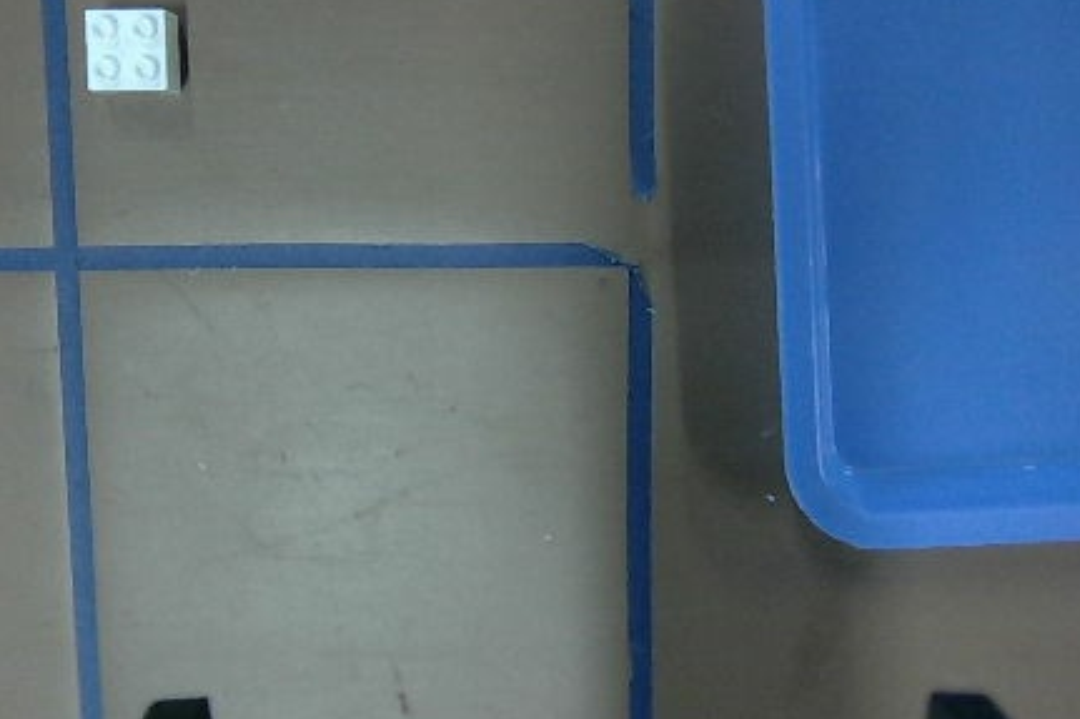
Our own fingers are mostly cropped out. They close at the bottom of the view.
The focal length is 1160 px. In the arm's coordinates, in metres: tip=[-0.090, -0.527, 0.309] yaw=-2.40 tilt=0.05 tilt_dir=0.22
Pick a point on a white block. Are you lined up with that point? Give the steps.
White block: pixel (131, 46)
Going straight down, the gripper lands at: (553, 357)
Error right in the picture ≈ -0.168 m
Error up in the picture ≈ 0.130 m
Picture right, in the arm's axes = (cos(yaw), sin(yaw)) = (cos(-2.40), sin(-2.40)) = (-0.737, -0.675)
Picture up, in the arm's axes = (-sin(yaw), cos(yaw)) = (0.675, -0.737)
Move = error right × picture right + error up × picture up = -0.168 × (-0.737, -0.675) + 0.130 × (0.675, -0.737) = (0.212, 0.018) m
Goal = tip + move = (-0.090, -0.527) + (0.212, 0.018) = (0.122, -0.509) m
Length of the move = √(0.212² + 0.018²) = 0.213 m
Lined up (within 0.02 m)? 0.213 ≥ 0.02, so no
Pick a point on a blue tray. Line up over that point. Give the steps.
Blue tray: pixel (1026, 28)
Going straight down, the gripper lands at: (553, 357)
Error right in the picture ≈ 0.186 m
Error up in the picture ≈ 0.129 m
Picture right, in the arm's axes = (cos(yaw), sin(yaw)) = (cos(-2.40), sin(-2.40)) = (-0.737, -0.675)
Picture up, in the arm's axes = (-sin(yaw), cos(yaw)) = (0.675, -0.737)
Move = error right × picture right + error up × picture up = 0.186 × (-0.737, -0.675) + 0.129 × (0.675, -0.737) = (-0.050, -0.221) m
Goal = tip + move = (-0.090, -0.527) + (-0.050, -0.221) = (-0.140, -0.748) m
Length of the move = √((-0.050)² + (-0.221)²) = 0.227 m
Lined up before moving (within 0.02 m)? 0.227 ≥ 0.02, so no
